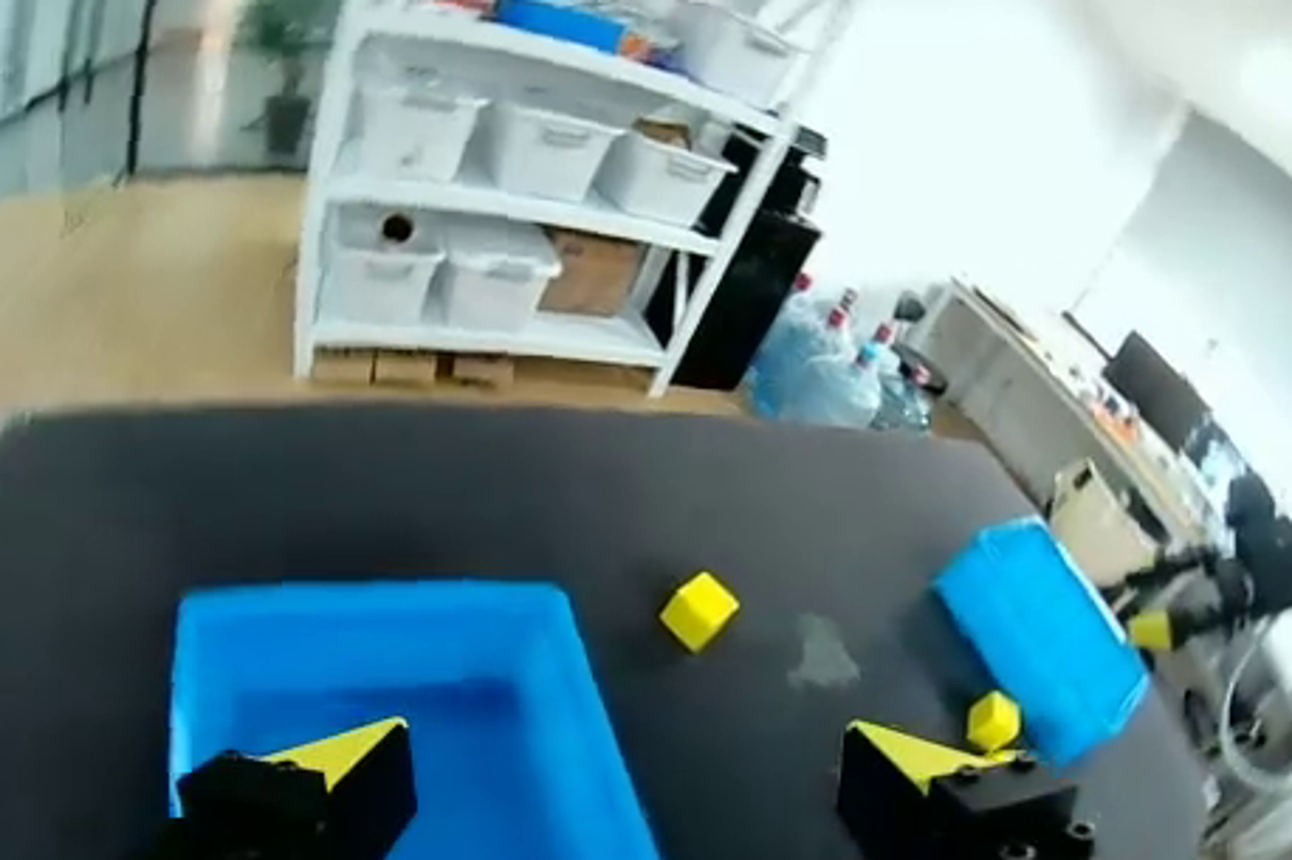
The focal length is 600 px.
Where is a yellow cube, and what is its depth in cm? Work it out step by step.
Pixel: (701, 607)
Edges: (674, 635), (722, 587)
Size in pixels = √((722 - 674)² + (635 - 587)²) = 68 px
Real size ≈ 4.1 cm
Distance from the camera = focal length × real size / size in pixels = 600 × 4.1 / 68 = 36.2 cm
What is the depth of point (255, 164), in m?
2.11
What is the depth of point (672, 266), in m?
1.76
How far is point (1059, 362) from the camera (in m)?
2.12
